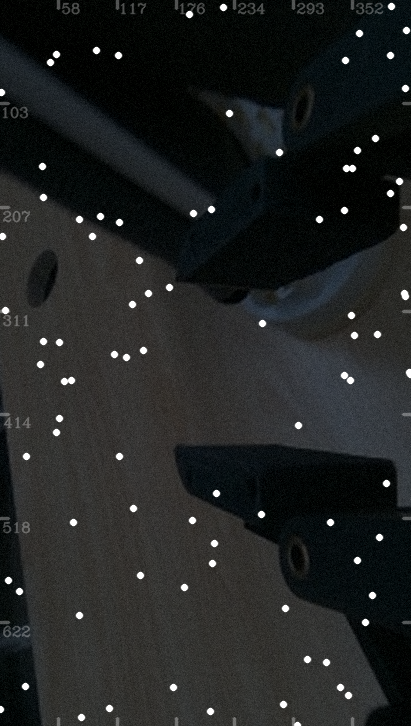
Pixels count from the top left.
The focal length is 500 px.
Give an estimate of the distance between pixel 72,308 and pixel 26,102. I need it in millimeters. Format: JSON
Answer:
{"result_mm": 270}
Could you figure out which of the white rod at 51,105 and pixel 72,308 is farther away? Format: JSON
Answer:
{"result": "pixel 72,308"}
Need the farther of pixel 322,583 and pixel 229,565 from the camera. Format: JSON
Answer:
{"result": "pixel 229,565"}
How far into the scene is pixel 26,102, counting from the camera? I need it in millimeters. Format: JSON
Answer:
{"result_mm": 116}
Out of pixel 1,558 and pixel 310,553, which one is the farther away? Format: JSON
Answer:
{"result": "pixel 1,558"}
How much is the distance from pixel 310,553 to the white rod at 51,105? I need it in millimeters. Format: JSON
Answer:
{"result_mm": 109}
